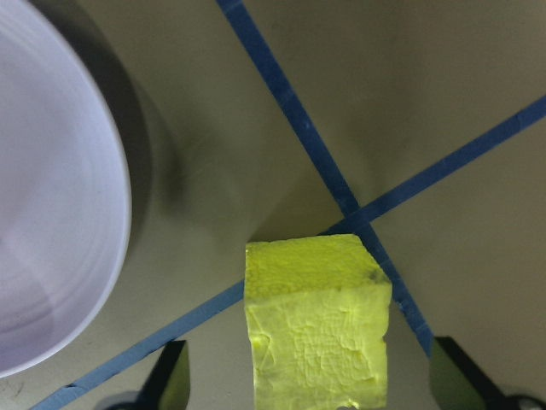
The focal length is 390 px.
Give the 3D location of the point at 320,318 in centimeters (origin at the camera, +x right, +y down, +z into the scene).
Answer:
(1.7, 4.7, 16.0)

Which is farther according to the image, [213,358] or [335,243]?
[213,358]

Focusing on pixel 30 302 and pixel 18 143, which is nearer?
pixel 18 143

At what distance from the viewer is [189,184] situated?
20.0 cm

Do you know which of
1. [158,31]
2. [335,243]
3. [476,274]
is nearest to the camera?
[158,31]

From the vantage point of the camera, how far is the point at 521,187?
215 mm

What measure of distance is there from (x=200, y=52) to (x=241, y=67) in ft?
0.064

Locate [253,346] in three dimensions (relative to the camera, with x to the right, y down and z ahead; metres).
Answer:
(-0.010, 0.059, 0.162)

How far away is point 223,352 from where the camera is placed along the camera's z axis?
22.9 centimetres

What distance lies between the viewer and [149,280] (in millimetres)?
212

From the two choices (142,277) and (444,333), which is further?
(444,333)

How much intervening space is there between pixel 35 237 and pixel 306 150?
143mm

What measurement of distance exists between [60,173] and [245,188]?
0.089 metres

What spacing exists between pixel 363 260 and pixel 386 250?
4.4cm

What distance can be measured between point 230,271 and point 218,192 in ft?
0.146

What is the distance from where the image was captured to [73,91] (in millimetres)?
173

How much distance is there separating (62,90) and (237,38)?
0.269 feet

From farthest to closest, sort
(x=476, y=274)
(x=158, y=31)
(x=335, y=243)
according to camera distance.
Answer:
(x=476, y=274) > (x=335, y=243) > (x=158, y=31)

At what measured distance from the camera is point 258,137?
19.6cm

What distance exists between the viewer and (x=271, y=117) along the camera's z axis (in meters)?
0.194

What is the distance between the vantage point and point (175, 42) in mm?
180

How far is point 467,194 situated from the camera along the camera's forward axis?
0.701 feet

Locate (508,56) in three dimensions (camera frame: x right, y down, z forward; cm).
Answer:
(11.4, -7.2, 19.5)
